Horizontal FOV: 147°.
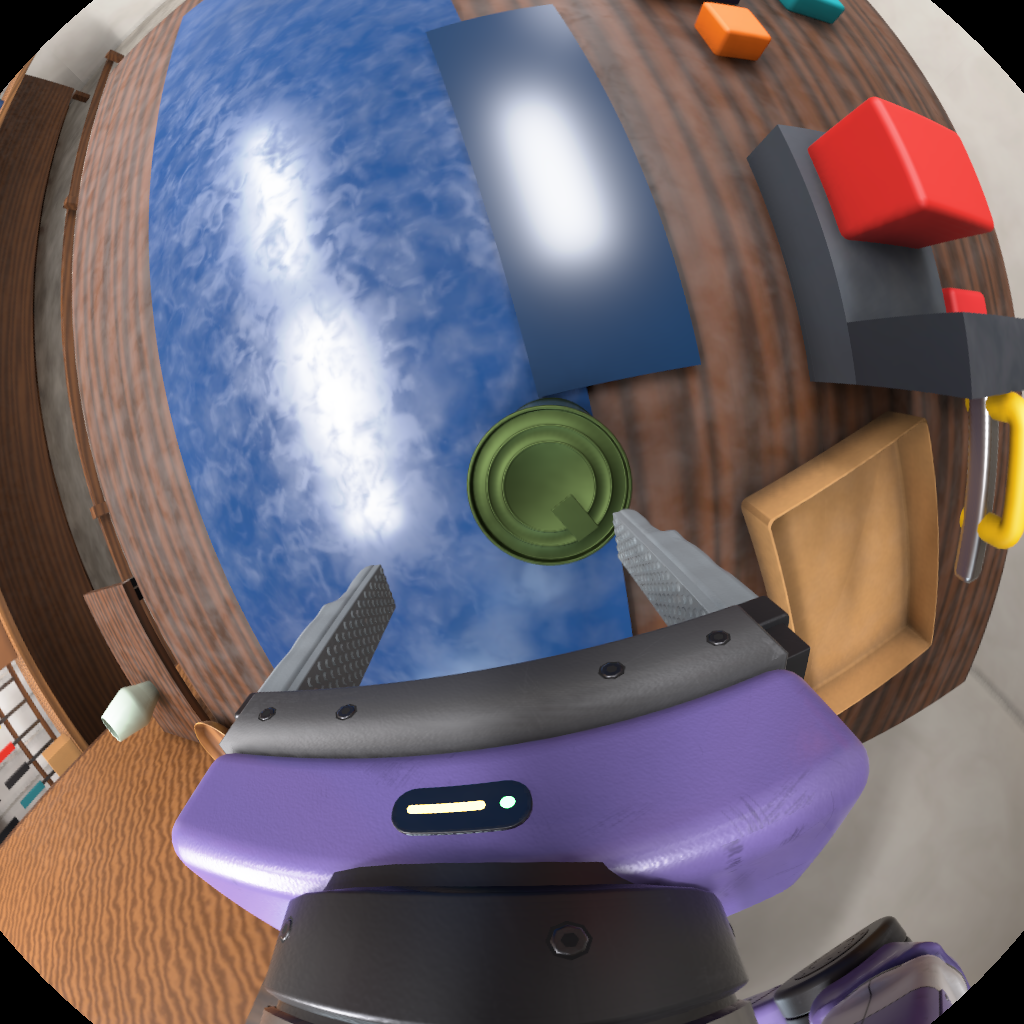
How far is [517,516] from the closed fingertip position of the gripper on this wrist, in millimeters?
39

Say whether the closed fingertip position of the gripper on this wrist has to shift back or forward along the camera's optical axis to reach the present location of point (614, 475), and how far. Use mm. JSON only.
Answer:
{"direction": "forward", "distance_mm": 20}

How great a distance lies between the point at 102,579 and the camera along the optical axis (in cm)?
164.1

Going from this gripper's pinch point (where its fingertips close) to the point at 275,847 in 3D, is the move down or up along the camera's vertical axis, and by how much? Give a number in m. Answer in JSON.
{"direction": "down", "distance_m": 0.023}

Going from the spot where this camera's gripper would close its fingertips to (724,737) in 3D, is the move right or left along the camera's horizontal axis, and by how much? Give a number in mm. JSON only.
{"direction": "right", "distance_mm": 34}

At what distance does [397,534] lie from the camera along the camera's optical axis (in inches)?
14.51

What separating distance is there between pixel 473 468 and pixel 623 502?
82mm

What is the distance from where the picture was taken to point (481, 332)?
304 millimetres

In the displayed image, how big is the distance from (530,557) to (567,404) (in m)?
0.097

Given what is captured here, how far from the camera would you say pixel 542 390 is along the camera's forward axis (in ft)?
1.018

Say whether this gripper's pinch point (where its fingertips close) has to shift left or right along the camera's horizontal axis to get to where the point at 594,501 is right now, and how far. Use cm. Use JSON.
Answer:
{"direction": "right", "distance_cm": 5.0}

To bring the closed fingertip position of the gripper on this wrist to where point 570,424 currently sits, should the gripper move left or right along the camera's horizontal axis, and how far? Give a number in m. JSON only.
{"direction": "right", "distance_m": 0.035}

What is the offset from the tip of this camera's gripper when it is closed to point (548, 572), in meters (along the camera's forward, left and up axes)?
(0.180, -0.039, -0.032)

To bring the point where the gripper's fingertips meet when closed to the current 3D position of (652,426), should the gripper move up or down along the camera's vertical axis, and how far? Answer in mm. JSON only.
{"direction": "up", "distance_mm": 97}

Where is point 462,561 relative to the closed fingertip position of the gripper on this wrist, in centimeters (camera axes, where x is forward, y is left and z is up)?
(18.6, 4.1, -2.3)

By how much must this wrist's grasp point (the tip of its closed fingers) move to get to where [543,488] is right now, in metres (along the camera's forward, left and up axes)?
(0.026, -0.022, 0.036)

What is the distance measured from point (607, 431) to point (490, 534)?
0.084m

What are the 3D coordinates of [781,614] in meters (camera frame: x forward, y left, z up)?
(0.075, -0.062, -0.024)

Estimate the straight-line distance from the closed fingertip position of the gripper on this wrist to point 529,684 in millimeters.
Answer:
119

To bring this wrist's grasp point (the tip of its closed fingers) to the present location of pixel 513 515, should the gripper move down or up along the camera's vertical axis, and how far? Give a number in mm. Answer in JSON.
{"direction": "up", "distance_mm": 22}
